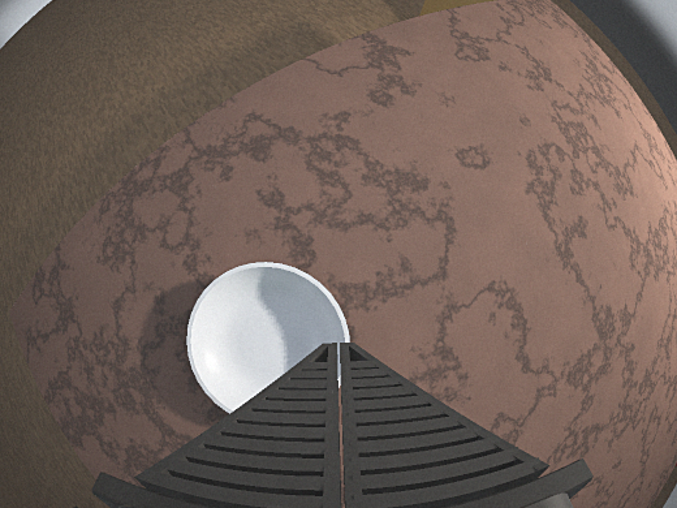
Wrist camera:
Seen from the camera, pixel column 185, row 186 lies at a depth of 210 millimetres.
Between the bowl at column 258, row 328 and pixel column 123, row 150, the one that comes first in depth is the bowl at column 258, row 328.
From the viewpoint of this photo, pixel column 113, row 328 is 184 millimetres away.
